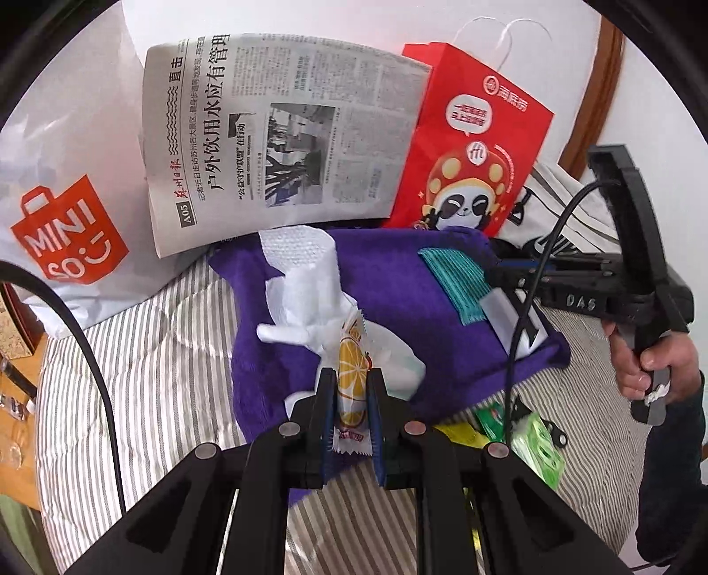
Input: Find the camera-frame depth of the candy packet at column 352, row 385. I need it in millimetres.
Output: 105 mm.
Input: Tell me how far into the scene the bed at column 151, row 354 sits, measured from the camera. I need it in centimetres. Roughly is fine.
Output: 19 cm.
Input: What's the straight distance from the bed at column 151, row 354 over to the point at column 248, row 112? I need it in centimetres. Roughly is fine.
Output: 23 cm.
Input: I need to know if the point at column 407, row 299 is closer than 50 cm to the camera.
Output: Yep.
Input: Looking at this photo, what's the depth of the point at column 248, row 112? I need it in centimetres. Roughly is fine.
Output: 18 cm.
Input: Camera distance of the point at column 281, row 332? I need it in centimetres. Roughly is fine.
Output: 19 cm.
